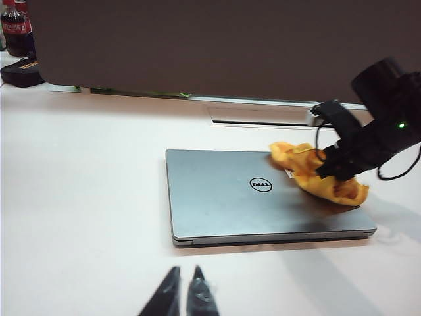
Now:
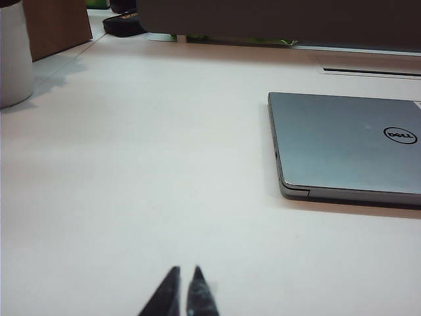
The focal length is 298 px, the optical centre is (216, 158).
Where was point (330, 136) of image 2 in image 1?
[211, 190]
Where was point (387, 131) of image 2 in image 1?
[252, 182]
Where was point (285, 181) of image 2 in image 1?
[174, 235]
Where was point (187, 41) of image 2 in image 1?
[92, 92]
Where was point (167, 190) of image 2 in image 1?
[75, 254]
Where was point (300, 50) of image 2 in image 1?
[195, 101]
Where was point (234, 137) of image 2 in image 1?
[136, 195]
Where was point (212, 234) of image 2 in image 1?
[116, 288]
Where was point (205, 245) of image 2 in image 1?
[110, 300]
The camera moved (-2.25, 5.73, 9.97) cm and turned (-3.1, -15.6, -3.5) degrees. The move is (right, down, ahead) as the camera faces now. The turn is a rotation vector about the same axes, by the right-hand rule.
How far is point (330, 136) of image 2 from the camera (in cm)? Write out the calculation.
Same point in image 1: (211, 190)
Lens distortion: small
Corrected for the turn = (211, 190) rotated by (3.1, 15.6, 3.5) degrees = (292, 177)
Disparity in y = 177 - 136 = 41 px
Pixels from centre = 177 - 158 = 19 px
Depth = (focal length · move down - pixels from centre · move ahead) / disparity = (298 · 5.73 - 19 · 9.97) / 41 = (1707.54 - 189.43) / 41 = 1518.11 / 41 = 37.0 cm
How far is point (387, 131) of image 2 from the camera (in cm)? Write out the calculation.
Same point in image 1: (252, 182)
Lens distortion: small
Corrected for the turn = (252, 182) rotated by (3.1, 15.6, 3.5) degrees = (338, 172)
Disparity in x = 338 - 387 = -49 px
Pixels from centre = 338 - 216 = 122 px
Depth = (focal length · move right - pixels from centre · move ahead) / disparity = (298 · (-2.25) - 122 · 9.97) / (-49) = (-670.5 - 1216.34) / (-49) = -1886.84 / (-49) = 38.5 cm
